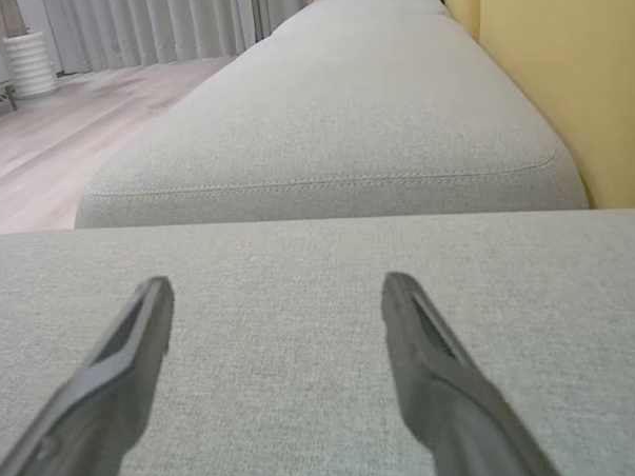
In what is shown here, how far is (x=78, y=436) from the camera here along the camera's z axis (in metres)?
0.067

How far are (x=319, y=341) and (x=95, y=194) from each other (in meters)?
0.439

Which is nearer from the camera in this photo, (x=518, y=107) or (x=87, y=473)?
(x=87, y=473)

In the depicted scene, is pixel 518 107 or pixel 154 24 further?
pixel 154 24

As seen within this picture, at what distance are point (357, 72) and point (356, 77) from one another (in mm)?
29

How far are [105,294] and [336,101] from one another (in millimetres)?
430

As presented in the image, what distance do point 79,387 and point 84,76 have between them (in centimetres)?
414.5

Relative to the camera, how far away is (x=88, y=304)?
27.2cm

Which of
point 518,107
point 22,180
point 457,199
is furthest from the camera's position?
point 22,180

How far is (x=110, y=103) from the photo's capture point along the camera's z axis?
2666 millimetres

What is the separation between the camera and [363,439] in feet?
0.573

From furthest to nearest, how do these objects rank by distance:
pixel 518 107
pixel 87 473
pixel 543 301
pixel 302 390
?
pixel 518 107 > pixel 543 301 > pixel 302 390 > pixel 87 473

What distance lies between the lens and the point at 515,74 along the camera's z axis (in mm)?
871

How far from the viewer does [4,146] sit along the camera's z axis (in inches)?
84.81

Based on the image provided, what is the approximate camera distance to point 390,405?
0.613 feet

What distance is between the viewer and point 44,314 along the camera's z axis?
26.6 cm

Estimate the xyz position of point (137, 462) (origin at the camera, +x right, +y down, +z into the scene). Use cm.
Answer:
(-6.2, 7.8, 17.3)

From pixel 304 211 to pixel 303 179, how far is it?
1.29 inches

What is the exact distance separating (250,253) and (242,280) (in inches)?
1.38

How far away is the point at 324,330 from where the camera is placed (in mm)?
229

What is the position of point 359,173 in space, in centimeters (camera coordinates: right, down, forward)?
(4.1, -6.4, 51.9)

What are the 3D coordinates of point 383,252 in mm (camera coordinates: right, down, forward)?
(37, 8, 297)

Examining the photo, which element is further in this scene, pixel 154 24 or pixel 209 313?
pixel 154 24
